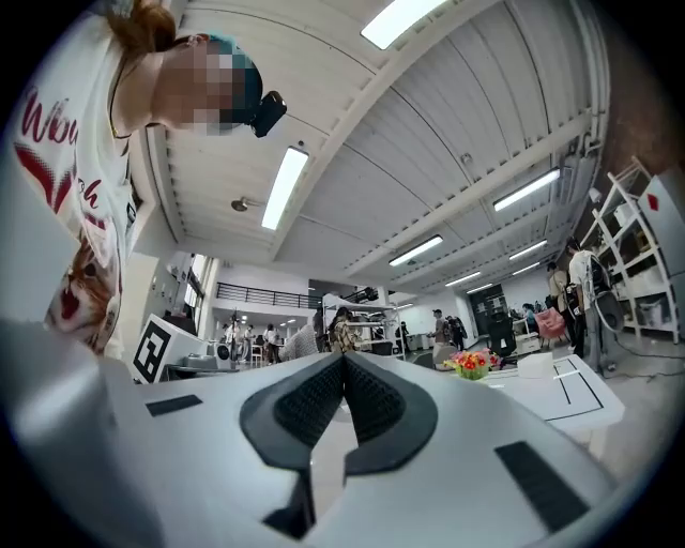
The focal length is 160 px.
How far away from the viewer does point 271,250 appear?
3039 mm

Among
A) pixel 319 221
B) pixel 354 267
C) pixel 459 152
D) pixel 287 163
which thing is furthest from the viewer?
pixel 354 267

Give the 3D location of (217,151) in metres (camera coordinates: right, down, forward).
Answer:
(-1.458, -1.385, 1.302)

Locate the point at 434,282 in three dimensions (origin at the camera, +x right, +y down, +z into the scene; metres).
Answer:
(3.002, 0.335, 5.051)

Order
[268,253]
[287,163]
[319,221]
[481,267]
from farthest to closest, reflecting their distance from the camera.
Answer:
1. [481,267]
2. [268,253]
3. [319,221]
4. [287,163]

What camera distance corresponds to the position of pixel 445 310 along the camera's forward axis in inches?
187.83

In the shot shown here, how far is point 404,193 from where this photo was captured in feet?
7.112

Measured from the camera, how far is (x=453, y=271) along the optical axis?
16.879 feet

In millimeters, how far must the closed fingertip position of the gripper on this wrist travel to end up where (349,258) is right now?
3882

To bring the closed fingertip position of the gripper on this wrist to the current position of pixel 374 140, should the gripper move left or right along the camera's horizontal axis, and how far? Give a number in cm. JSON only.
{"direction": "right", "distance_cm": 32.4}

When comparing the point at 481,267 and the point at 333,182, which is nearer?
the point at 333,182

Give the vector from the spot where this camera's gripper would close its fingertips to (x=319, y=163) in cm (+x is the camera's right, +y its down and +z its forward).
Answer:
(-26.4, -121.0, 141.0)

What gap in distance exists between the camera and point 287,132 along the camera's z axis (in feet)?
4.269

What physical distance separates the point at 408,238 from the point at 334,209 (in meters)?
1.484

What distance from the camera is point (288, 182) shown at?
1.498 meters

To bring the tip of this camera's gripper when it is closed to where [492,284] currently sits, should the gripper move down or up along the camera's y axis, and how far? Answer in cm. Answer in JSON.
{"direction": "down", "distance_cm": 37.8}

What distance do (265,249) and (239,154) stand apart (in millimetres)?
2161

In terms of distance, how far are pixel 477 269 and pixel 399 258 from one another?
3970mm

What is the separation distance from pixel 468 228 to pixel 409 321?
362.5 cm

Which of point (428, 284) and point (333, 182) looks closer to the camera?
point (333, 182)

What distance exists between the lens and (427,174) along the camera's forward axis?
1.863 m

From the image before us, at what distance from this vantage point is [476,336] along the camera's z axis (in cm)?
483.5

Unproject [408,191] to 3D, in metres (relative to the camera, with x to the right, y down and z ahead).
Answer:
(0.926, -1.188, 2.134)

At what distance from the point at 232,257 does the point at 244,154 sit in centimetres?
224.6

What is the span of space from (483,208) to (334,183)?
2757mm

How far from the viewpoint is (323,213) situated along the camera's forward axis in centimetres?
250.0

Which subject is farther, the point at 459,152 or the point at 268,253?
the point at 268,253
